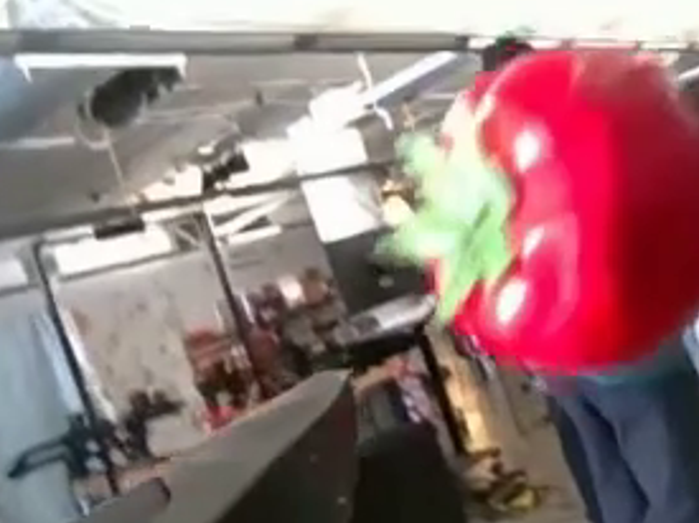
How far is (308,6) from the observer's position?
449.4 centimetres

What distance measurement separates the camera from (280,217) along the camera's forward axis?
16.459 ft

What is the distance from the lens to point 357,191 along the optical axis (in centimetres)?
518.4

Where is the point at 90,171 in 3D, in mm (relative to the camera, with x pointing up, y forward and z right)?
(547, 5358, -1532)

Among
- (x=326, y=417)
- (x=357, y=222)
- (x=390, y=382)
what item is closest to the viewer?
(x=326, y=417)

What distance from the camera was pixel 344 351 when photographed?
4409mm

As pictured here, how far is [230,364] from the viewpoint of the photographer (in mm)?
4529

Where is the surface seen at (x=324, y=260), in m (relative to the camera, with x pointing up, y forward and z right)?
(0.007, 4.854, -0.124)

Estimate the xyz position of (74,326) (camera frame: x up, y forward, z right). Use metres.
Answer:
(-0.339, 4.610, -1.396)

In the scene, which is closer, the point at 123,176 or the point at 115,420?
the point at 115,420

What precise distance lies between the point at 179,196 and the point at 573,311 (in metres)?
5.06

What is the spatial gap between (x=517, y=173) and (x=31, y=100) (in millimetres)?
4780

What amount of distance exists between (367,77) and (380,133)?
365 millimetres

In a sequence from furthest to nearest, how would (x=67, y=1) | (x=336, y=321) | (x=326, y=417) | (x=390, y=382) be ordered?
(x=336, y=321) → (x=390, y=382) → (x=67, y=1) → (x=326, y=417)

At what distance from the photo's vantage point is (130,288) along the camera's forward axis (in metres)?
4.73

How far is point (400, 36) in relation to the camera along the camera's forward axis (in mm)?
4834

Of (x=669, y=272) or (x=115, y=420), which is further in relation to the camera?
(x=115, y=420)

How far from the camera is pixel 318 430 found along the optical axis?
3.51 inches

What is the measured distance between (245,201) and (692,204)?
16.242ft

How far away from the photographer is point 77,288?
185.81 inches

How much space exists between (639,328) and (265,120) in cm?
543.6

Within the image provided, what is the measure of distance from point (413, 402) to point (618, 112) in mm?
4222

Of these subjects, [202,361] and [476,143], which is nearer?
[476,143]
